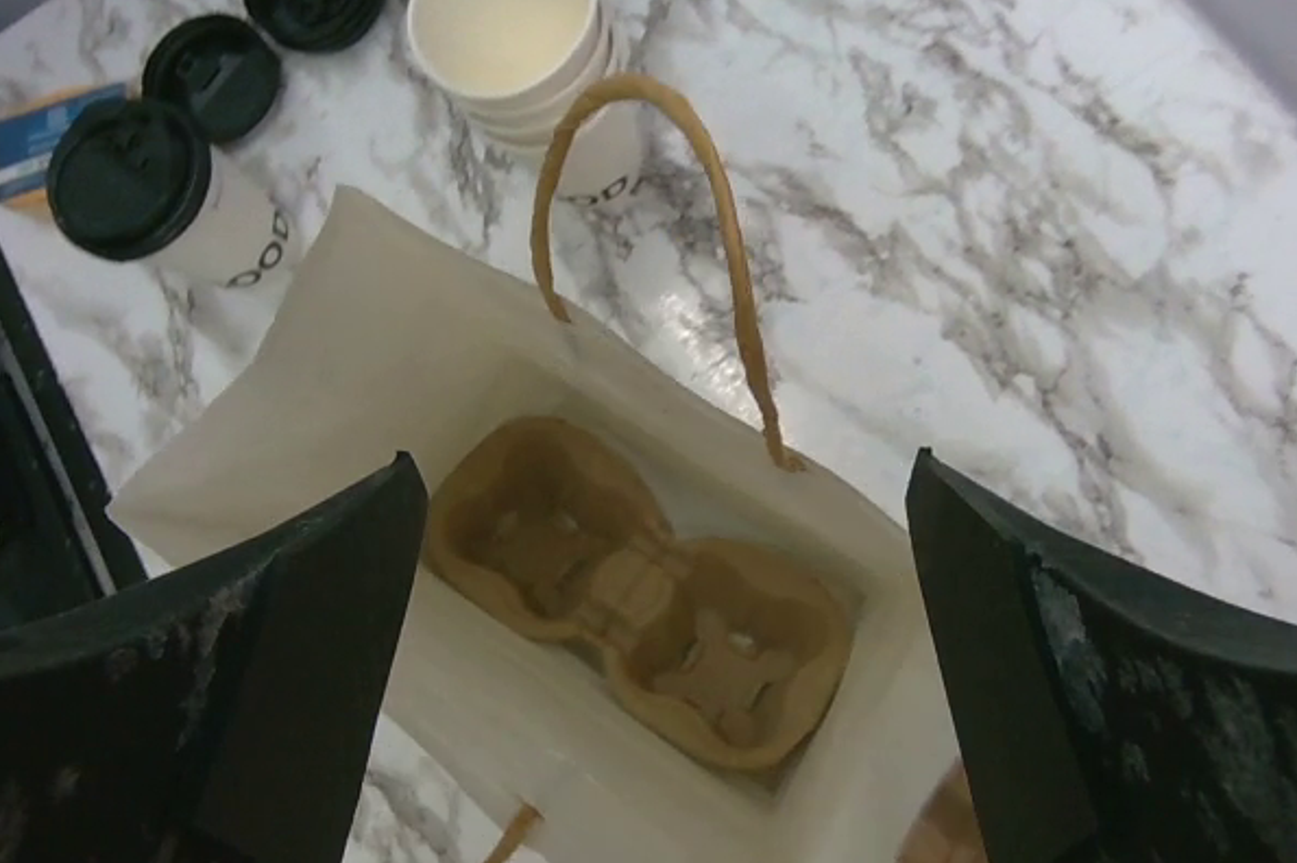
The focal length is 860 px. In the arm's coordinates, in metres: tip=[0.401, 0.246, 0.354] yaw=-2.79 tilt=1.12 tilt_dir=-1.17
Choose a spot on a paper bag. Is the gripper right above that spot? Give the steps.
Paper bag: at (541, 744)
Where the gripper would land: (756, 550)
Error right in the image ≈ -0.066 m
Error up in the image ≈ -0.069 m
Image right, in the arm's axes = (cos(yaw), sin(yaw)) = (cos(-2.79), sin(-2.79)) = (-0.939, -0.344)
Image up, in the arm's axes = (-sin(yaw), cos(yaw)) = (0.344, -0.939)
Move = error right * image right + error up * image up = -0.066 * (-0.939, -0.344) + (-0.069) * (0.344, -0.939) = (0.038, 0.087) m
Goal = tip + move = (0.401, 0.246) + (0.038, 0.087) = (0.439, 0.333) m
Length of the move = sqrt(0.038^2 + 0.087^2) = 0.095 m
Lined up (within 0.02 m)? 0.095 >= 0.02, so no
